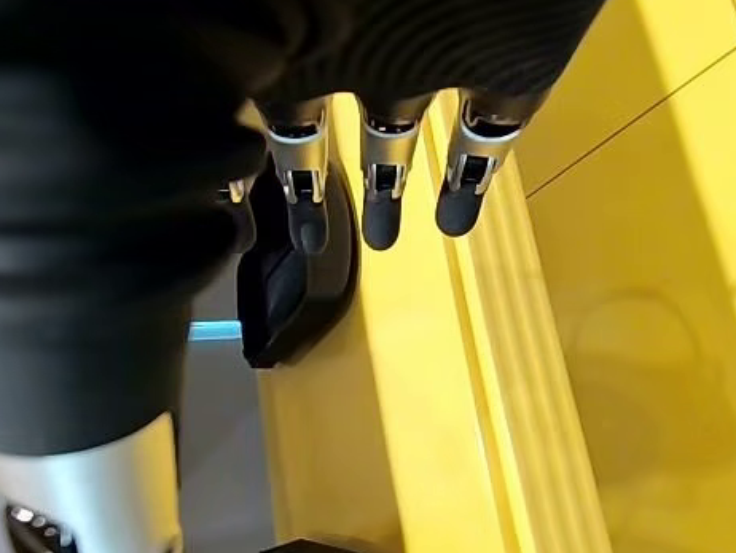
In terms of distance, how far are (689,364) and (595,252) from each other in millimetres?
127

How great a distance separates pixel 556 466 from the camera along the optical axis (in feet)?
0.648

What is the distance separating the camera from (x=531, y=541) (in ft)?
0.604

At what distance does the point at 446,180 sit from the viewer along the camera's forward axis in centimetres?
14.9

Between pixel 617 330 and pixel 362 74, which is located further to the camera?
pixel 617 330

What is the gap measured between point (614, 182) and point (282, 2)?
1.551 feet

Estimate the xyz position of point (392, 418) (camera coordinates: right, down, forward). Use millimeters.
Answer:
(13, 76, 264)

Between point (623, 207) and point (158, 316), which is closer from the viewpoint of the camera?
point (158, 316)

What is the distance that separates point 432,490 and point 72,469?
0.203m

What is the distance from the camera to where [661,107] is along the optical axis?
43.6 cm

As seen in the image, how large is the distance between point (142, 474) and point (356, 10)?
64 millimetres

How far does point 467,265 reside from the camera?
21.5 cm

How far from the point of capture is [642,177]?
0.447 meters

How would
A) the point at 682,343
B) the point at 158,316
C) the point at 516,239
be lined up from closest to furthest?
the point at 158,316, the point at 516,239, the point at 682,343

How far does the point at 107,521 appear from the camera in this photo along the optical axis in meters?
0.059

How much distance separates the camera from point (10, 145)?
4.5 cm

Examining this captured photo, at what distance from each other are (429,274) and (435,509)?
0.360 feet

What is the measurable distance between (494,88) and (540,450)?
153 mm

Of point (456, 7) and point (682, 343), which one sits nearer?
point (456, 7)

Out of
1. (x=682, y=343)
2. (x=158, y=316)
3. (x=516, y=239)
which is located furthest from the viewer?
(x=682, y=343)

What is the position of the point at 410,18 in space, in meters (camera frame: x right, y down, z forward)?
(0.005, -0.034, 0.070)

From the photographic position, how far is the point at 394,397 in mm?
263

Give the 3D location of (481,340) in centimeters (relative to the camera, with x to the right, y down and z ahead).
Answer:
(4.6, 2.6, 20.6)
